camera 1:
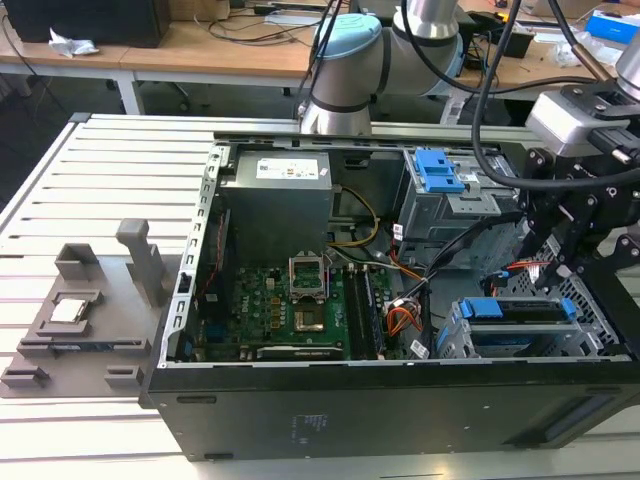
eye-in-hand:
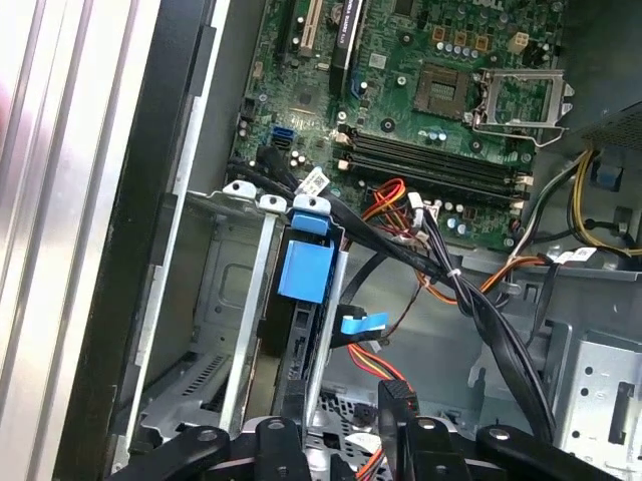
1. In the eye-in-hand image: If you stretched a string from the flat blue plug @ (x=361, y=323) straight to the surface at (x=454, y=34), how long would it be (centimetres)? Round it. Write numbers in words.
Twenty-eight centimetres
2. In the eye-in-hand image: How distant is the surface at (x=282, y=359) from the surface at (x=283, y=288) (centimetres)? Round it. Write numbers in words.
Four centimetres
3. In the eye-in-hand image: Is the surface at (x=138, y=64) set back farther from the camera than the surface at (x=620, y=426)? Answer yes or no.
Yes
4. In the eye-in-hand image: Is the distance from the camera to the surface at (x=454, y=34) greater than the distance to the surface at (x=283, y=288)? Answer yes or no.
Yes
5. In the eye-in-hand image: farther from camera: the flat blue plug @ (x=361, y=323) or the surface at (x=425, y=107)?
The surface at (x=425, y=107)
